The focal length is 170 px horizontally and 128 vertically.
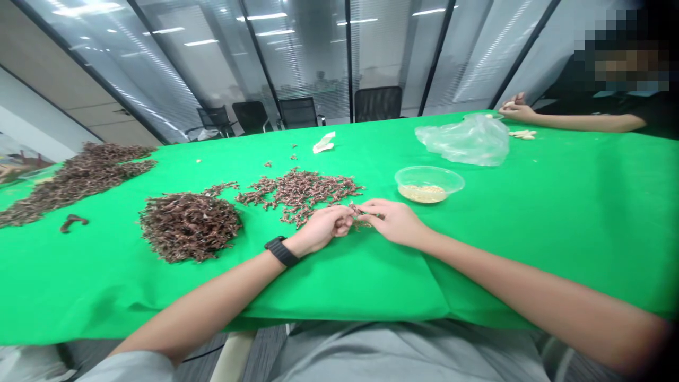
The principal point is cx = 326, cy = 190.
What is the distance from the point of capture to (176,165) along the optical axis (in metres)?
0.797

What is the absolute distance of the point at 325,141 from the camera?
2.451 ft

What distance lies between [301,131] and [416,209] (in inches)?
34.38

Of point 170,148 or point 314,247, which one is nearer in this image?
point 314,247

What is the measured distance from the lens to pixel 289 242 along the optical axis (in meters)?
0.276

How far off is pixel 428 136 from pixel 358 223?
0.449 metres

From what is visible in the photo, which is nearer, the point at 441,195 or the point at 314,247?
the point at 314,247

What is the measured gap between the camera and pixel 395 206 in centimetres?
28.3

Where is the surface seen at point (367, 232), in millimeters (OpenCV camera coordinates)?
(84, 114, 344)

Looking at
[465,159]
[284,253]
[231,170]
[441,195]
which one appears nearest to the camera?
[284,253]

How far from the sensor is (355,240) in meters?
0.328

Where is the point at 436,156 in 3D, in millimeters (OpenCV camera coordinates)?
(387, -159, 588)

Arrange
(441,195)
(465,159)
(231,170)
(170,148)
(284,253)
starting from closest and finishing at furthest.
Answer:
1. (284,253)
2. (441,195)
3. (465,159)
4. (231,170)
5. (170,148)

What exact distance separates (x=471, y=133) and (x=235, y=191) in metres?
0.727

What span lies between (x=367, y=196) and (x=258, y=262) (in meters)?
0.307

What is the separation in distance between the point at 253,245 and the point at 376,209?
27.0 centimetres

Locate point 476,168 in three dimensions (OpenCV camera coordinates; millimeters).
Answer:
(443, -86, 492)

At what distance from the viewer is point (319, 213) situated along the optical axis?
318 mm

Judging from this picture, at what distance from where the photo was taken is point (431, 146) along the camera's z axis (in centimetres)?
55.3

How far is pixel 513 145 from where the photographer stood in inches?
23.56

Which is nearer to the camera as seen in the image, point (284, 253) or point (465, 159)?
point (284, 253)

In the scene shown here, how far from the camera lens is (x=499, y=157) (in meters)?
0.486

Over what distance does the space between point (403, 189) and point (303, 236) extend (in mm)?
286
